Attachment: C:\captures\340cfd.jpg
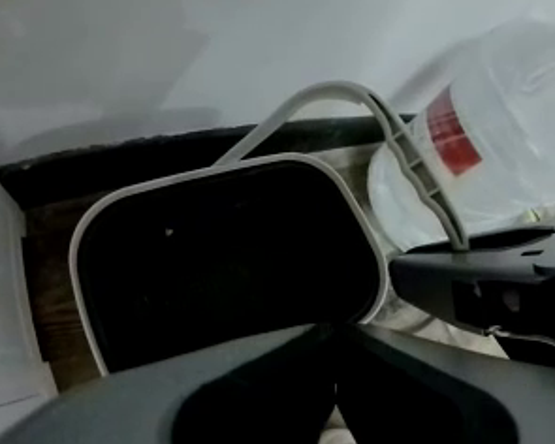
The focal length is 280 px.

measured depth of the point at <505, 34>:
28.5 centimeters
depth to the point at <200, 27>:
22.8 centimeters
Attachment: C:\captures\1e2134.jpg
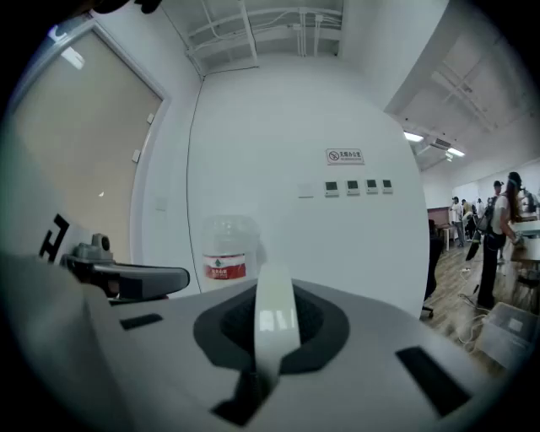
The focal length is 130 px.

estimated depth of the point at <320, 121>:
75.4 centimeters
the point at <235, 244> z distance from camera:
49.2 centimeters
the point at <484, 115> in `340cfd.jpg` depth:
29.6 centimeters
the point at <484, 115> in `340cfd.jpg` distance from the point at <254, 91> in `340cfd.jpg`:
30.8 centimeters
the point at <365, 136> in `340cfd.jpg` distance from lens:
56.6 centimeters
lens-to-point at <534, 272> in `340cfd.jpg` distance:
7.3 centimeters
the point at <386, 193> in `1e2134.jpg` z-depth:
64.2 centimeters
